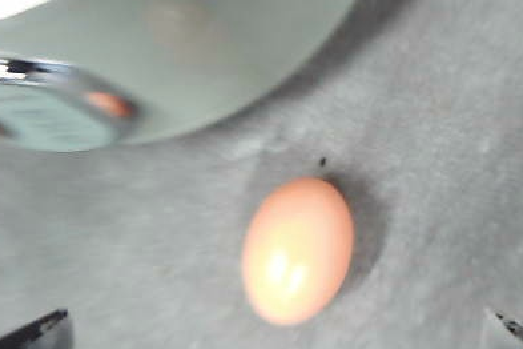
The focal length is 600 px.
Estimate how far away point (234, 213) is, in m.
0.274
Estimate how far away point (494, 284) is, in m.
0.242
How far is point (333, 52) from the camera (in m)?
0.273
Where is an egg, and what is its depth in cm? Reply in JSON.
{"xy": [300, 239], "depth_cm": 22.7}
